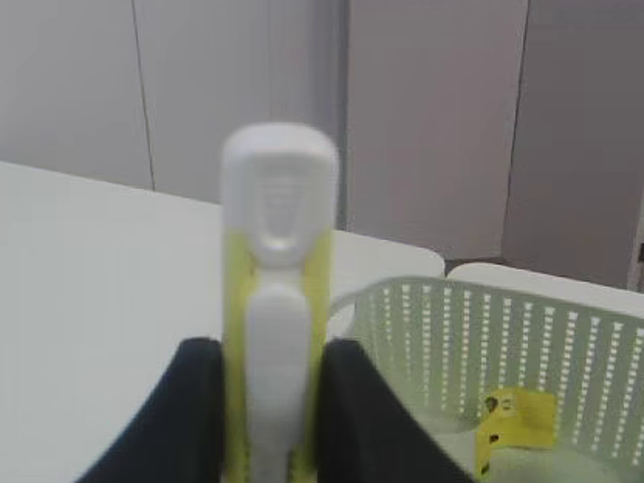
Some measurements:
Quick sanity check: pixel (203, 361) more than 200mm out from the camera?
no
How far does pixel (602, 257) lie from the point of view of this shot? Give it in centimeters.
172.8cm
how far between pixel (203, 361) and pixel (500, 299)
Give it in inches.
14.1in
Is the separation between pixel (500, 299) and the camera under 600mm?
yes
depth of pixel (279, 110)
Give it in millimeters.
1587mm
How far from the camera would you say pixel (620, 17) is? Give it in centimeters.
155.0cm
